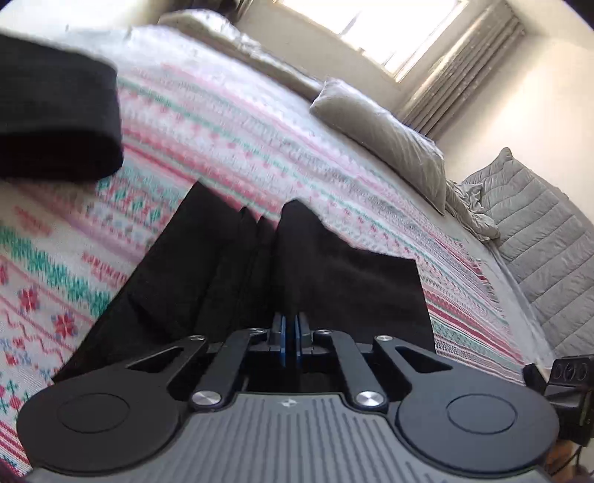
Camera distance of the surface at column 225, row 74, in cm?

From the viewpoint of this photo, the surface at column 225, row 74 is 63.0 centimeters away.

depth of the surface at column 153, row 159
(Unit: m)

In camera coordinates, the surface at column 153, row 159 has a depth of 0.250 meters.

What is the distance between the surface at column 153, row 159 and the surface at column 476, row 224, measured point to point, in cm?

The distance from the surface at column 153, row 159 to the surface at column 476, row 224 is 157.1 centimeters.

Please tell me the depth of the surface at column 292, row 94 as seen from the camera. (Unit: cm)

Along the camera's viewing axis, the surface at column 292, row 94 is 91.9 centimeters out.

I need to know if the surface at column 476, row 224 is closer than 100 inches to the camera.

yes

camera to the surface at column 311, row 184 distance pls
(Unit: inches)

Along the camera's viewing axis, the surface at column 311, row 184 is 16.8 inches out.

